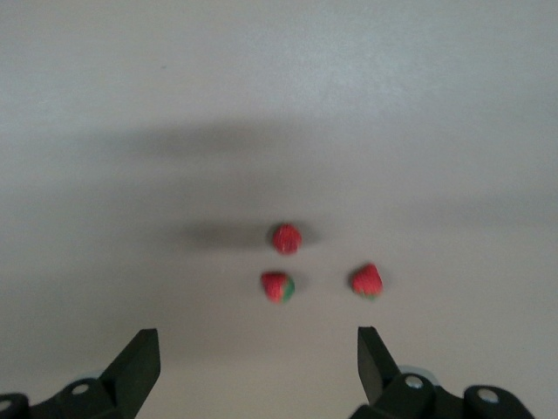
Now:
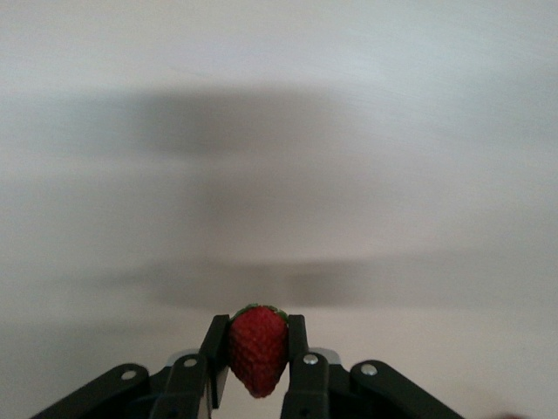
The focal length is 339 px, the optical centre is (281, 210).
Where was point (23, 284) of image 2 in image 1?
[65, 196]
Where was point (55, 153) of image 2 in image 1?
[85, 113]
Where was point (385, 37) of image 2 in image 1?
[258, 43]
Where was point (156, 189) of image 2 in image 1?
[143, 132]
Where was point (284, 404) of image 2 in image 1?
on the gripper
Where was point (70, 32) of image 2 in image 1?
[93, 46]
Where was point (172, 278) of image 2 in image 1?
[154, 186]
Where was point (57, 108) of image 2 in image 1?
[86, 88]
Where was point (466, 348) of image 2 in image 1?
[329, 221]
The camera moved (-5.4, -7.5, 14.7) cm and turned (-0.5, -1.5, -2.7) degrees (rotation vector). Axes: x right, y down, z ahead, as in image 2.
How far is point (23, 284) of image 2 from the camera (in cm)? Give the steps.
In image 1: (65, 196)
Lens distortion: small
Without the rotation = (65, 196) rotated by (0.5, 1.5, 2.7) degrees = (78, 183)
Shift in y = 183 - 284 = -101 px
Pixels from centre = 183 - 210 = -27 px
Depth = (focal length · move down - pixels from centre · move ahead) / shift = (339 · (-7.5) - (-27) · 14.7) / (-101) = (-2542.5 - (-396.9)) / (-101) = -2145.6 / (-101) = 21.2 cm
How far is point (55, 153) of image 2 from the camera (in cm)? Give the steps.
In image 1: (85, 113)
Lens distortion: small
Without the rotation = (85, 113) rotated by (0.5, 1.5, 2.7) degrees = (101, 102)
Shift in y = 102 - 153 = -51 px
Pixels from centre = 102 - 210 = -108 px
Depth = (focal length · move down - pixels from centre · move ahead) / shift = (339 · (-7.5) - (-108) · 14.7) / (-51) = (-2542.5 - (-1587.6)) / (-51) = -954.9 / (-51) = 18.7 cm
